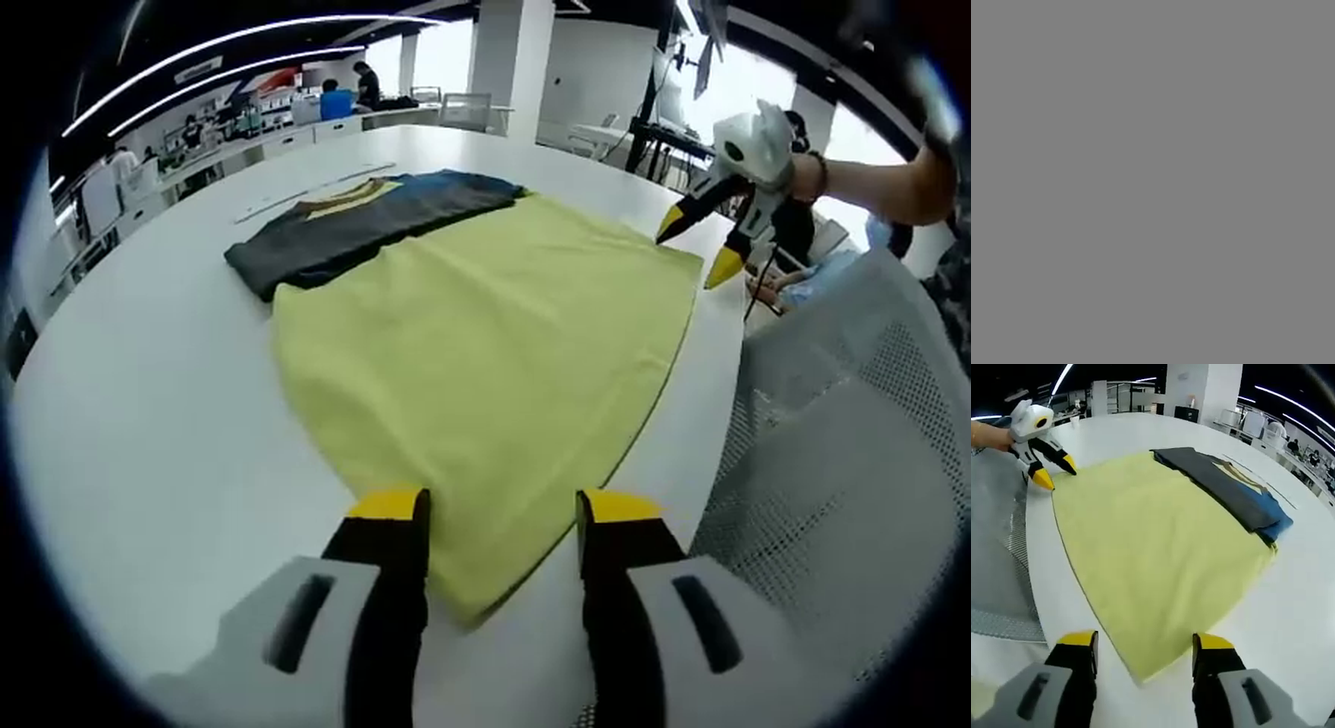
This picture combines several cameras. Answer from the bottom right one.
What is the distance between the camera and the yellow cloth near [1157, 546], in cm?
The yellow cloth near [1157, 546] sits about 17.2 centimeters away.
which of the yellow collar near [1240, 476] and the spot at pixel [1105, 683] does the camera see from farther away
That's the yellow collar near [1240, 476].
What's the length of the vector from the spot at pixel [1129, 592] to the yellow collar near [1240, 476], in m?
Around 0.372 meters, point to point.
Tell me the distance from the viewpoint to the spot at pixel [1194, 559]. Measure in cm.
16.5 centimeters or so.
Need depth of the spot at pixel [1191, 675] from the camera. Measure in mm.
Roughly 96 millimeters.
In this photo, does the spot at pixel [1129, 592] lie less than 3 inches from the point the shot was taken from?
no
